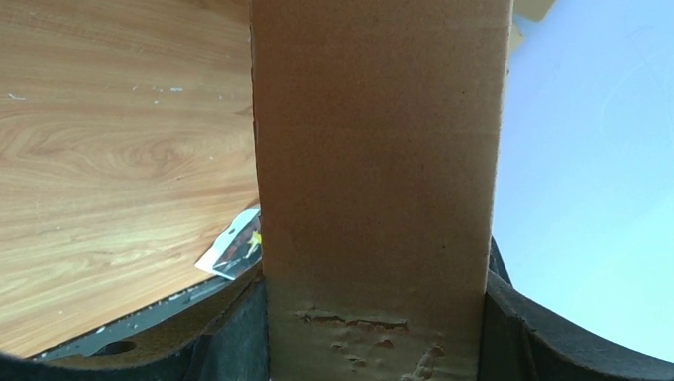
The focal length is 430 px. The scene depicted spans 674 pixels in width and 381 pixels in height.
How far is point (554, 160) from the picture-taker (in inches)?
29.55

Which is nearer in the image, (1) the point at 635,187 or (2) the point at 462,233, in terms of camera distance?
(2) the point at 462,233

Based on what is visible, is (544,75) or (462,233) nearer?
(462,233)

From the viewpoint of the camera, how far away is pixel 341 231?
3.97 inches

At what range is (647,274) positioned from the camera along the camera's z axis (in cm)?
70.5

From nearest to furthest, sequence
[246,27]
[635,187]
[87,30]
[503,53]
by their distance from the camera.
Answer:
1. [503,53]
2. [87,30]
3. [246,27]
4. [635,187]

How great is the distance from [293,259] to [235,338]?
34 mm

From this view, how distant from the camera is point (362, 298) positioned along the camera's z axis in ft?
0.340

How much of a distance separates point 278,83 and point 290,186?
0.023 metres

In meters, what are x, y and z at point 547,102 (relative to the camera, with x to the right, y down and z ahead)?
(0.379, -0.159, 0.746)

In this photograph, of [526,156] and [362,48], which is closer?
[362,48]

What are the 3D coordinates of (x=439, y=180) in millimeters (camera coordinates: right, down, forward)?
(23, -2, 94)

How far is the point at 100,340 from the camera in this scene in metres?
0.360

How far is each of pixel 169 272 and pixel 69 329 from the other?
0.086 meters

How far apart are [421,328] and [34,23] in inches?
7.01

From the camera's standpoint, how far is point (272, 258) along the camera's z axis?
107 millimetres

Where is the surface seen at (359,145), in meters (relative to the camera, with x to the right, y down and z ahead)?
(0.005, -0.010, 0.095)

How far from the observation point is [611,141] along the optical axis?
70.7cm

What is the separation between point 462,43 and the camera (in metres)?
0.086

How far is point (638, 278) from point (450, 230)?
0.812 meters

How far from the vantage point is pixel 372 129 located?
0.093m

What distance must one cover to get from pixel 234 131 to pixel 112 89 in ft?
0.369

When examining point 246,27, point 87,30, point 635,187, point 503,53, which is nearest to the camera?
point 503,53
